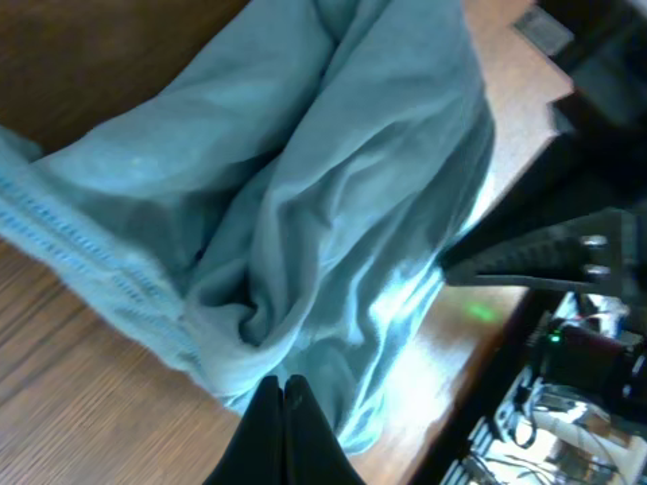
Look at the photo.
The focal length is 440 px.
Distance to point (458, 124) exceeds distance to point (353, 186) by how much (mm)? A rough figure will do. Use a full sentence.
With point (353, 186) set to zero depth, point (458, 124) sits at 29 millimetres.
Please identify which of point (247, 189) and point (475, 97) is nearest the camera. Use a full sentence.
Weighing point (247, 189) against point (475, 97) for camera distance, the nearer is point (247, 189).
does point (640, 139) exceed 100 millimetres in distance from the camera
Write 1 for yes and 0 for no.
1
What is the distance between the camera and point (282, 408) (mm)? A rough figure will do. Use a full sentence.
The distance from the camera to point (282, 408) comes out to 76 millimetres.
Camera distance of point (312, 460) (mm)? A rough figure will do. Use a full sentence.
The estimated depth of point (312, 460) from the camera is 60 millimetres.
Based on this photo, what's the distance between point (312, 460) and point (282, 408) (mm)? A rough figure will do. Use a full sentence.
Point (312, 460) and point (282, 408) sit about 16 millimetres from each other.
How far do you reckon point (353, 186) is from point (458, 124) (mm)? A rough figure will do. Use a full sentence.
Measured point to point, point (353, 186) and point (458, 124) are 68 millimetres apart.
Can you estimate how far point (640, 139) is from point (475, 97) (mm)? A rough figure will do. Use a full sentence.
A straight line from point (475, 97) to point (640, 139) would be 73 millimetres long.
